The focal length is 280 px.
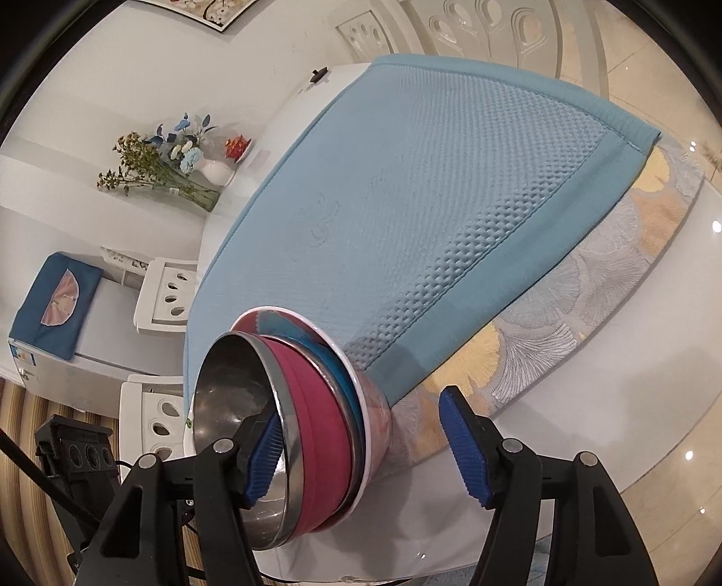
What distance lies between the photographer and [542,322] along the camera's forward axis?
13.1 centimetres

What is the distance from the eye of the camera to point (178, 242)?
907 mm

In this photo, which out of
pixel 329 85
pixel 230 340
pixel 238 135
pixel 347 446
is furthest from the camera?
pixel 238 135

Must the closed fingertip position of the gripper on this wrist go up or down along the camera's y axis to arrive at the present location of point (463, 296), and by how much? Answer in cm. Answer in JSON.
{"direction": "up", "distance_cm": 5.1}

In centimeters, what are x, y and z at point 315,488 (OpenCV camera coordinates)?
(-2.0, 7.0, 10.0)

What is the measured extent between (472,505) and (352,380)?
0.360ft

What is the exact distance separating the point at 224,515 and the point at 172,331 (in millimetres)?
811

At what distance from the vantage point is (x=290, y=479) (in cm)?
9.2

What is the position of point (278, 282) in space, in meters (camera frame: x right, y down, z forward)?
(-0.105, -0.046, 0.330)

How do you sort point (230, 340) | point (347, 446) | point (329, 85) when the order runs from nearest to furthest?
point (347, 446) < point (230, 340) < point (329, 85)

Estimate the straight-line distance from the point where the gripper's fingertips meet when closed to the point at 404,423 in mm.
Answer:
61

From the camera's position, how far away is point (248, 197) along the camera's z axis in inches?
23.55

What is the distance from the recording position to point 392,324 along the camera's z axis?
7.68 inches

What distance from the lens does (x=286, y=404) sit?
0.102 m

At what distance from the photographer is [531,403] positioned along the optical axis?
0.422 feet

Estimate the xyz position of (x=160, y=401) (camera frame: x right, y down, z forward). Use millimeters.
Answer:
(-510, 207, 543)

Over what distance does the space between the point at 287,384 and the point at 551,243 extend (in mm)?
161

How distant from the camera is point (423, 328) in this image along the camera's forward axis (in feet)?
0.589

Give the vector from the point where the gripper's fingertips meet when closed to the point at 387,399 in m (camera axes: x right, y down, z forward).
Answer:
(0.016, 0.018, 0.057)

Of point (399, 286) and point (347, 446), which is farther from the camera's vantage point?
point (399, 286)

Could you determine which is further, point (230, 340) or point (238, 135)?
point (238, 135)

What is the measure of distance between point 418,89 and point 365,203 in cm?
18.8

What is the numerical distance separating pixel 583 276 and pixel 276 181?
482mm

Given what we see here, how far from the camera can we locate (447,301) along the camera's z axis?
0.561 ft

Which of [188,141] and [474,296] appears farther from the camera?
[188,141]

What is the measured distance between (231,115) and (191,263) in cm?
60.4

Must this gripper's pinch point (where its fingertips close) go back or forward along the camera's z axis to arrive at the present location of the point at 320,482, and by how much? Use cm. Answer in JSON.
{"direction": "back", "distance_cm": 2.7}
